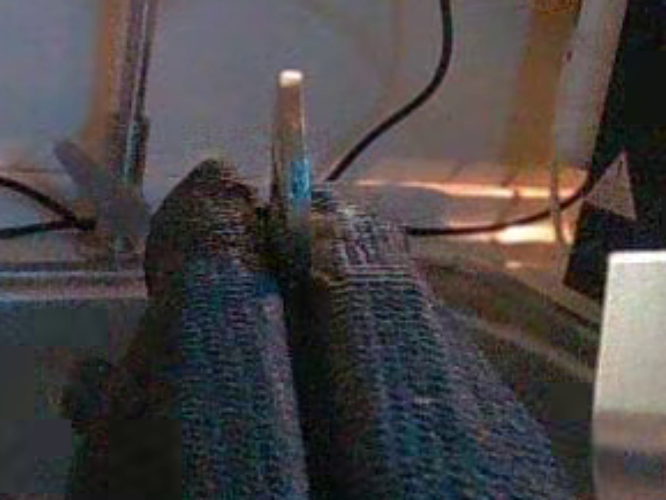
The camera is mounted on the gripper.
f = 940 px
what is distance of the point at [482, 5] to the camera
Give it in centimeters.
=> 69.6 centimeters.
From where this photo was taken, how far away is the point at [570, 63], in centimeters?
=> 63.7 centimeters.
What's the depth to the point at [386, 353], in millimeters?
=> 70 millimeters.
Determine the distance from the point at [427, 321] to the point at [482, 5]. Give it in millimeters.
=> 656 millimeters.
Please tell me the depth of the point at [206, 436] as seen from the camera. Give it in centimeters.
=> 6.2 centimeters.
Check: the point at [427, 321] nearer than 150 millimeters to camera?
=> Yes.
